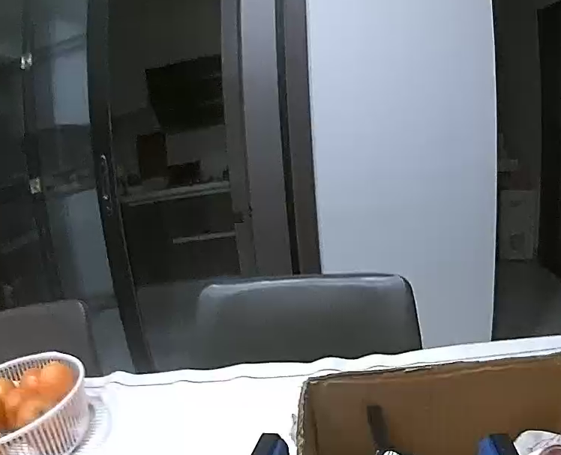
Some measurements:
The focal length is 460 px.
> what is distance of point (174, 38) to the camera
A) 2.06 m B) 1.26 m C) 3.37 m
C)
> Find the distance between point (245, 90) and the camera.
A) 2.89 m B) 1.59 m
B)
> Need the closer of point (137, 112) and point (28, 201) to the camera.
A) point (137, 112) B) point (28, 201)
B)
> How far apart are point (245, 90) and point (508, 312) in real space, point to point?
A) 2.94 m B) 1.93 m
B)
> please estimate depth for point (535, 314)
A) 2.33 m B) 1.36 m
A)
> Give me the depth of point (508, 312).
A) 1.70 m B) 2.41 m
B)
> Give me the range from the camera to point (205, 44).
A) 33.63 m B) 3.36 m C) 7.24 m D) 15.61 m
B)
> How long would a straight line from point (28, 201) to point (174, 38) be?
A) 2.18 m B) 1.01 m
A)
